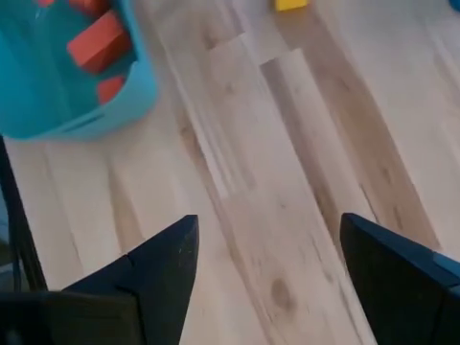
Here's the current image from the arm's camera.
Physically, the red-orange rectangular block @ (x=100, y=46) is about 6.2 cm in length.
The camera is separated from the red-orange rectangular block @ (x=100, y=46) by 31.1 cm.
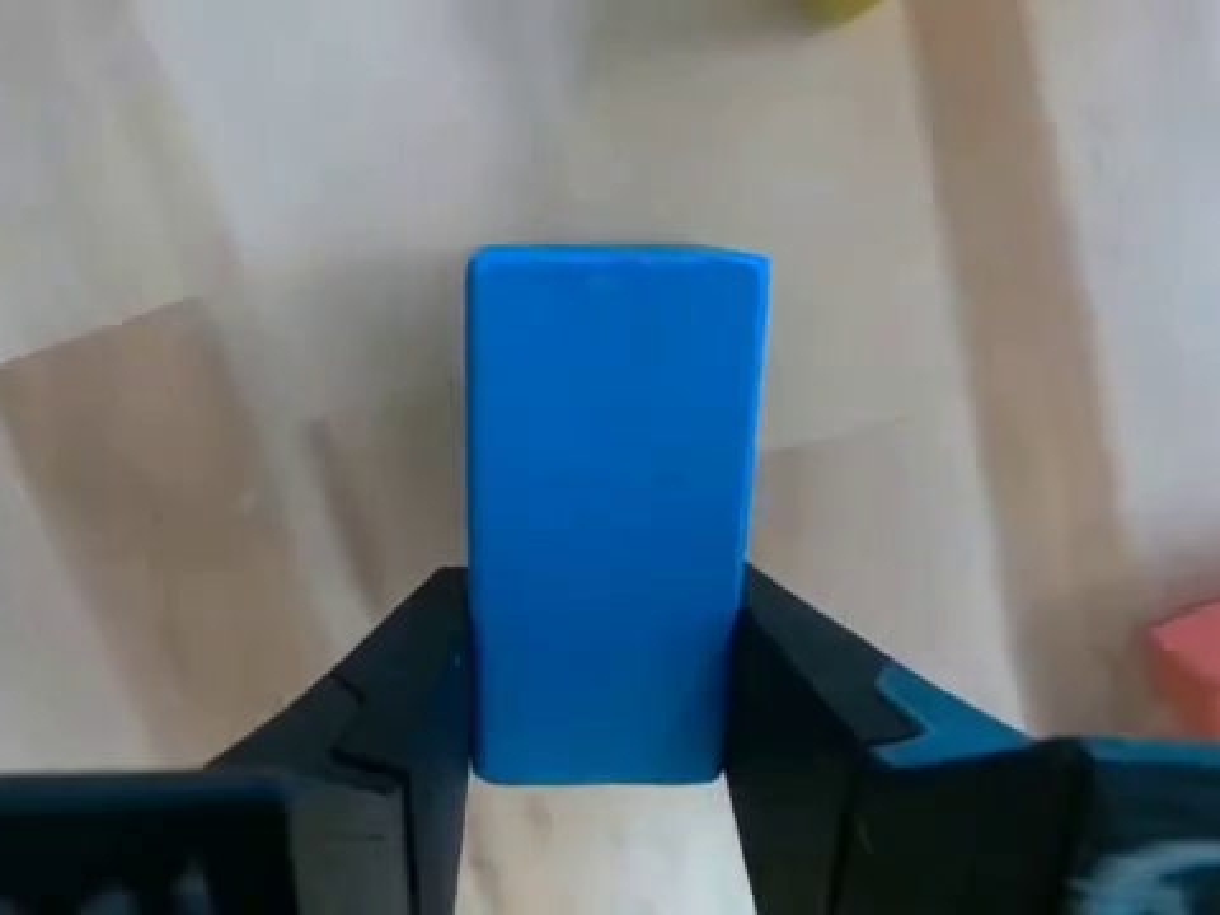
Physically, the blue block @ (x=616, y=331) is about 5.8 cm in length.
The camera is separated from the blue block @ (x=616, y=331) by 8.1 cm.
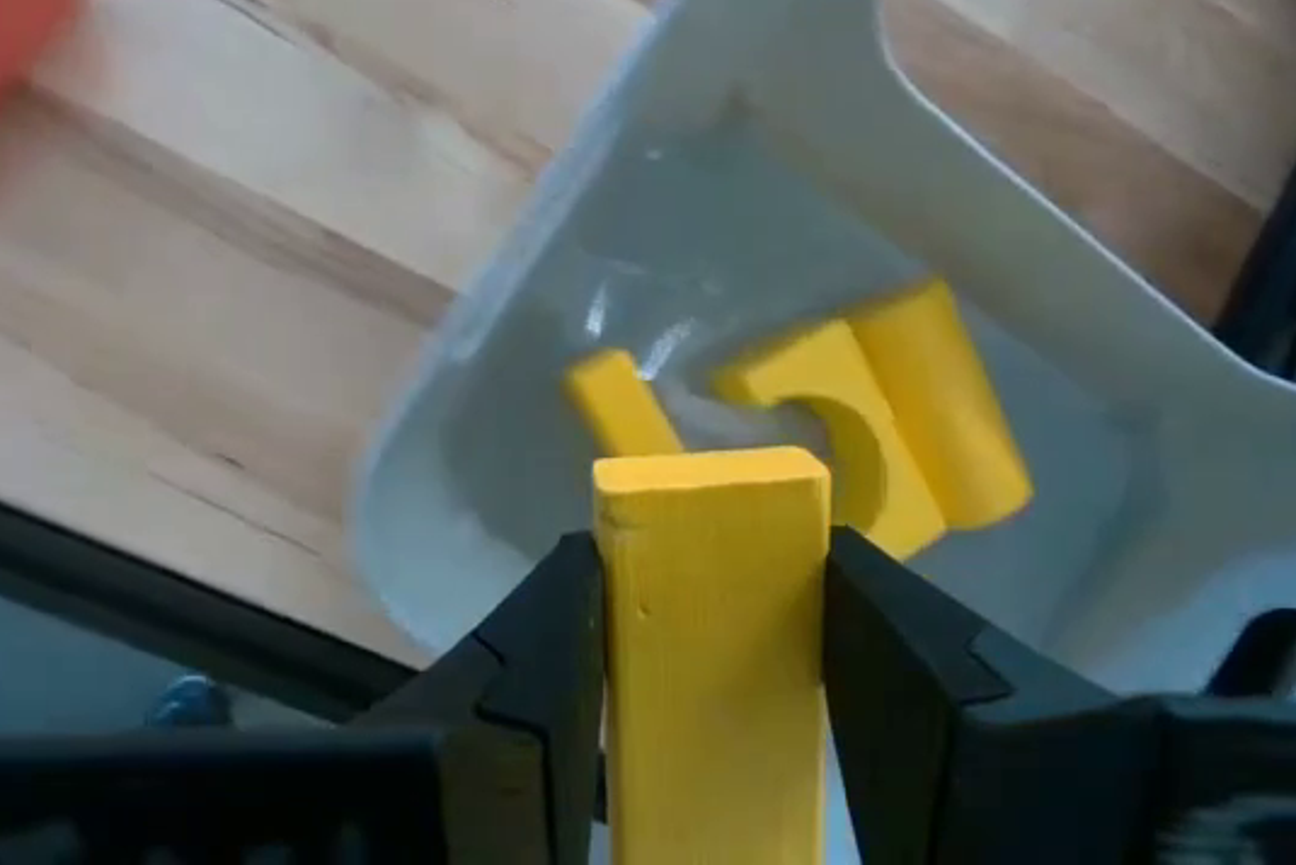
Physically, the yellow bar @ (x=916, y=345) is about 5.8 cm in length.
The camera is separated from the yellow bar @ (x=916, y=345) by 18.7 cm.
